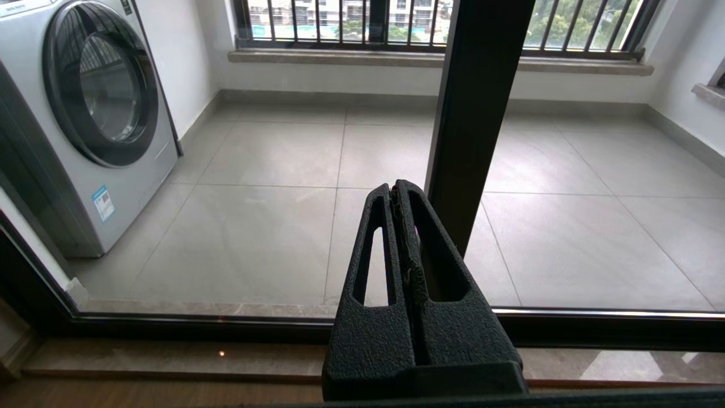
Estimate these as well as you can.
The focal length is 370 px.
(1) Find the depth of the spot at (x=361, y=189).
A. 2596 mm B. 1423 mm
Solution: B
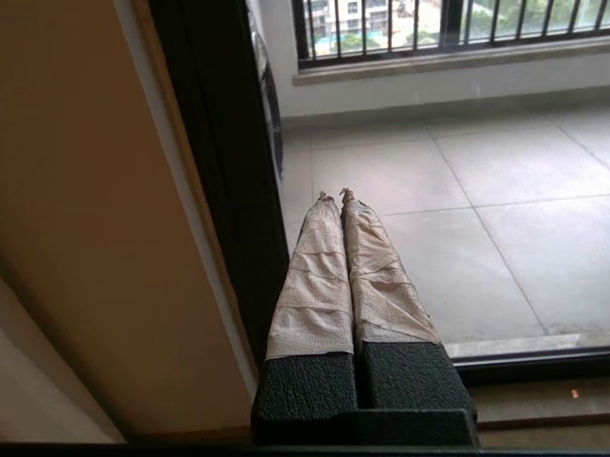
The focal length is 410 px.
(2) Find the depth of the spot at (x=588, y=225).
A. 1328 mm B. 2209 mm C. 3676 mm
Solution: A
